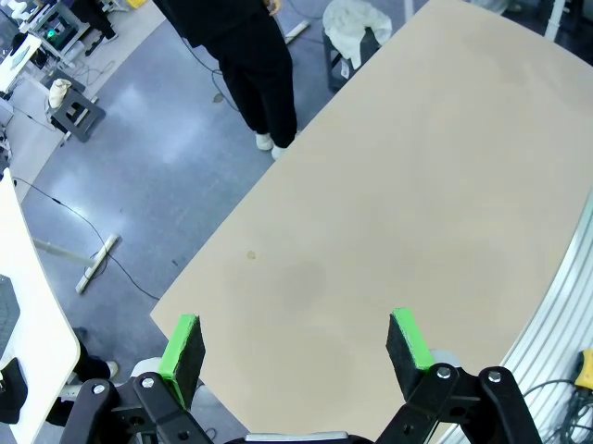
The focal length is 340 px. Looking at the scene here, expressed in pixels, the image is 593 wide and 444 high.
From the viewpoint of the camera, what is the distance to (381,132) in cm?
67.4

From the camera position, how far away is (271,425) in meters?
0.544

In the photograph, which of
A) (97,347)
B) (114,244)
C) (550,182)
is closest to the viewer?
(550,182)

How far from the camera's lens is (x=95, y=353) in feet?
5.769

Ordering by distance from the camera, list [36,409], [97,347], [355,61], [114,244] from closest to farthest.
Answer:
1. [36,409]
2. [355,61]
3. [97,347]
4. [114,244]

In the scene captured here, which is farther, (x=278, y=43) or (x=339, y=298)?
(x=278, y=43)

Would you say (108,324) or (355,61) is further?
(108,324)

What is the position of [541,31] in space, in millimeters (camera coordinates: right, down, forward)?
(1711, -1364, 1571)

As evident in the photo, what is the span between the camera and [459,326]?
1.680 ft

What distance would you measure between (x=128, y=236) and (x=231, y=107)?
3.447 feet

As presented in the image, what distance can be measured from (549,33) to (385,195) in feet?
5.341

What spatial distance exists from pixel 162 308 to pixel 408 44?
0.868m

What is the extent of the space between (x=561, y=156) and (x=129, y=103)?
2.859m

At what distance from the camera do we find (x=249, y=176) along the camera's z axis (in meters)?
1.821

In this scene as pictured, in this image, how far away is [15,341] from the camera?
2.689 ft

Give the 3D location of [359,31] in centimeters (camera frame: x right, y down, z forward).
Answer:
(30.4, -92.6, 137.6)

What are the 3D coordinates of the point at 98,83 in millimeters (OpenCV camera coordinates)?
(-1977, -1466, 2778)

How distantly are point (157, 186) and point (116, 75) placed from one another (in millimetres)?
1639

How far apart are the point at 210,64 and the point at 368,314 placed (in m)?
2.322

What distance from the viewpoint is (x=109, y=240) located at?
194.1 cm

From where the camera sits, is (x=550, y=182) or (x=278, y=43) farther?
(x=278, y=43)

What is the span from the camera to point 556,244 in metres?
0.496

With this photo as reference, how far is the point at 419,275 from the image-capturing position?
22.12 inches
